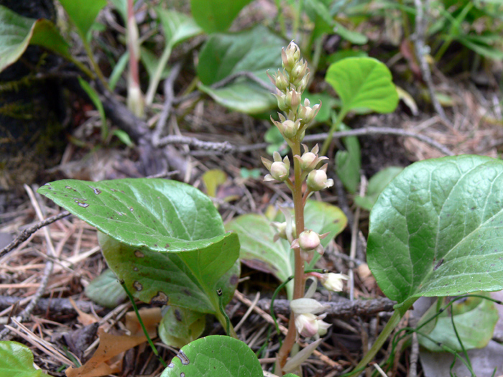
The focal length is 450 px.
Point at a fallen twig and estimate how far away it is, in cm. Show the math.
Location: (381, 131)
Edges: (306, 136), (454, 153)
Span in pixels = sqrt((454 - 306)^2 + (153 - 136)^2) = 149 px
Real span ≈ 7.7 cm
Depth = focal length * real span / span in pixels = 450 * 7.7 / 149 = 23.3 cm
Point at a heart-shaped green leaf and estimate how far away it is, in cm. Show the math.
Location: (143, 212)
Edges: (38, 189), (232, 234)
Span in pixels = sqrt((232 - 38)^2 + (234 - 189)^2) = 199 px
Real span ≈ 6.0 cm
Depth = focal length * real span / span in pixels = 450 * 6.0 / 199 = 13.6 cm
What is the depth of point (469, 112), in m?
0.30
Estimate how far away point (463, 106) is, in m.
0.30
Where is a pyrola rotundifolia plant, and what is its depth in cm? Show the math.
Location: (313, 182)
Edges: (284, 363), (290, 44)
Span in pixels = sqrt((290 - 284)^2 + (363 - 44)^2) = 319 px
Real span ≈ 9.0 cm
Depth = focal length * real span / span in pixels = 450 * 9.0 / 319 = 12.7 cm
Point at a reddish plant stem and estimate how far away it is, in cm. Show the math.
Location: (297, 261)
Edges: (278, 371), (297, 145)
Span in pixels = sqrt((297 - 278)^2 + (371 - 145)^2) = 227 px
Real span ≈ 7.0 cm
Depth = focal length * real span / span in pixels = 450 * 7.0 / 227 = 13.9 cm
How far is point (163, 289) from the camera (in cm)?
15.2
